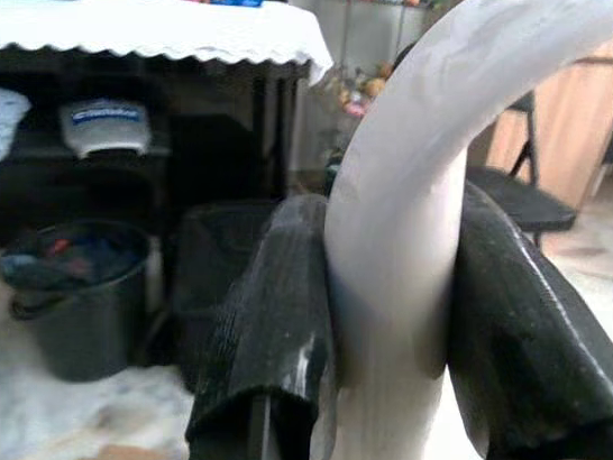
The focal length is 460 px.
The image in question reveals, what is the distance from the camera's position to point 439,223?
6.0cm

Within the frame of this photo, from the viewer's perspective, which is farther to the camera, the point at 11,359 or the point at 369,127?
the point at 11,359

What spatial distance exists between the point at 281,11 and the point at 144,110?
1.338 ft

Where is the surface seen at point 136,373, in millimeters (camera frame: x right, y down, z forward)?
(-380, 319, 1019)

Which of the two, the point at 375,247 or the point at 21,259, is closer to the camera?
the point at 375,247

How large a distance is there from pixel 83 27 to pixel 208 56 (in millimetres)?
252

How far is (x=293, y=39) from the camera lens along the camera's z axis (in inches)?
40.79

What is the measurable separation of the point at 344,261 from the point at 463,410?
29 mm

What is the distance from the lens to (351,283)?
0.066 m

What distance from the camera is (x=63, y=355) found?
0.933 metres

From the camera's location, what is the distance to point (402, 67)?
2.44 inches

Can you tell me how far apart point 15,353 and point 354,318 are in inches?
47.81

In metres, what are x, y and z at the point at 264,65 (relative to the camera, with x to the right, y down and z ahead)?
(-0.100, -0.394, 1.048)

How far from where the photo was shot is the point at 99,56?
94.5 cm

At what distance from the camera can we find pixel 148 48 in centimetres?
95.9

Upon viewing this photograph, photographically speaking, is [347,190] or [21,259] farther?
[21,259]

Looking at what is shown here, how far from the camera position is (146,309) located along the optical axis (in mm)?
998
